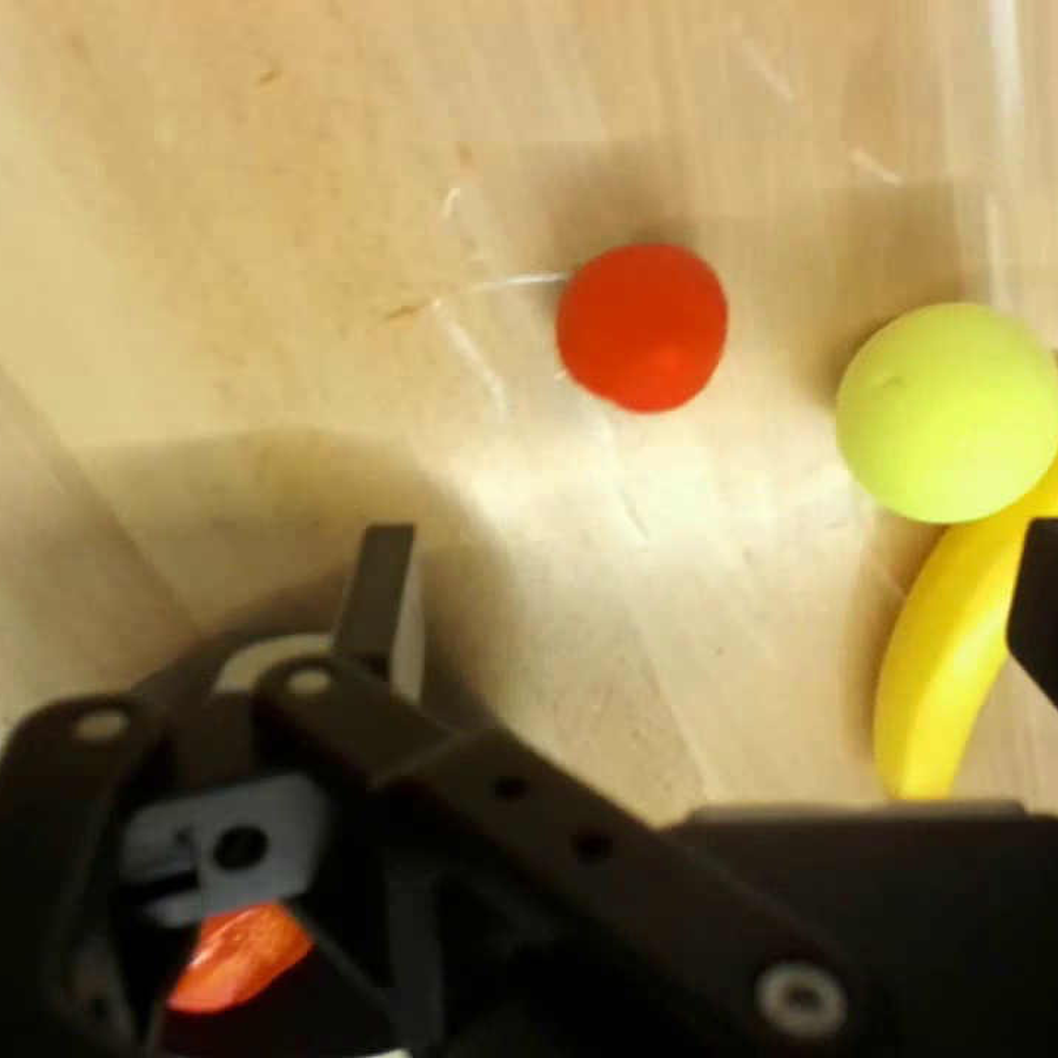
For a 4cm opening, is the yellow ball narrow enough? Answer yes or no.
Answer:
No.
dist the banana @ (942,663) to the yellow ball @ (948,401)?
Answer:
Roughly 10.9cm.
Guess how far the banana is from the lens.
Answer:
Around 35.9cm.
